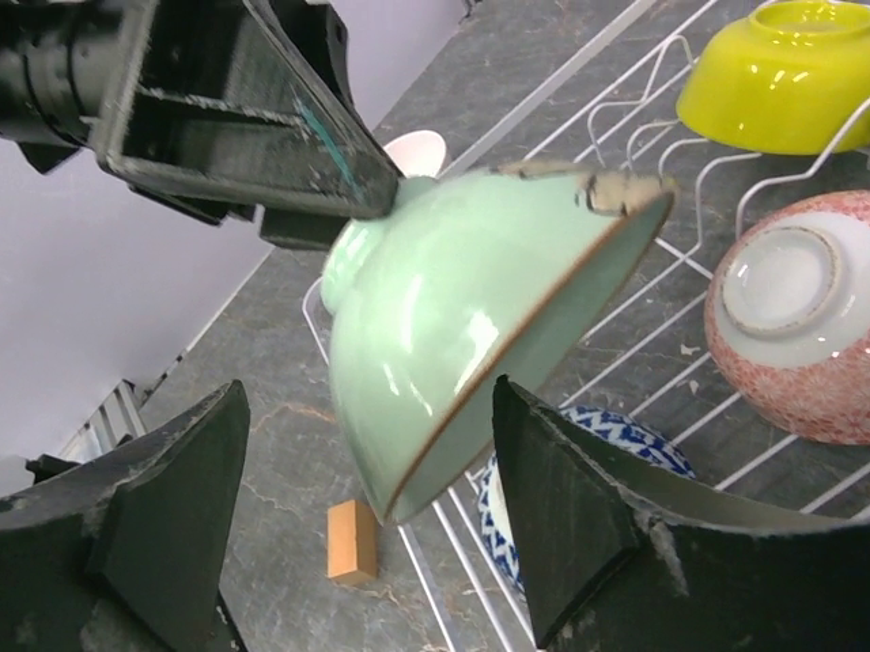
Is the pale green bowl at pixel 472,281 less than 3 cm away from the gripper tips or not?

Nope

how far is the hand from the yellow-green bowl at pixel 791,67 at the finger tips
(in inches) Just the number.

12.1

